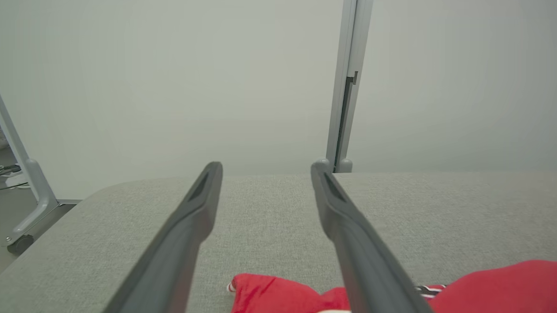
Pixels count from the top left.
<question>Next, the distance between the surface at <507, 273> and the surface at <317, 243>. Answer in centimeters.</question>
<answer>18.1</answer>
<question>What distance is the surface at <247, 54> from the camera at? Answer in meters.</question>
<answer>0.590</answer>
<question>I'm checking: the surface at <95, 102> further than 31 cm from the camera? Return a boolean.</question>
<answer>True</answer>
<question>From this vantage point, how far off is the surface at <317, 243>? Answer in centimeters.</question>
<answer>27.7</answer>
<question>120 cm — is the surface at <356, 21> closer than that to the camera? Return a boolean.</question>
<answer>True</answer>
